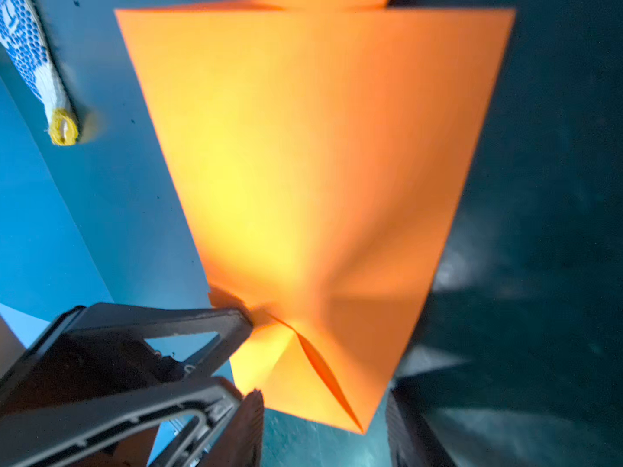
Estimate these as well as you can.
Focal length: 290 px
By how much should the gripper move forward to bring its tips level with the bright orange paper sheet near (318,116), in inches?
0.5 inches
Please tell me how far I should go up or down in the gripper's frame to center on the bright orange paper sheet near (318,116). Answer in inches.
up by 3.2 inches
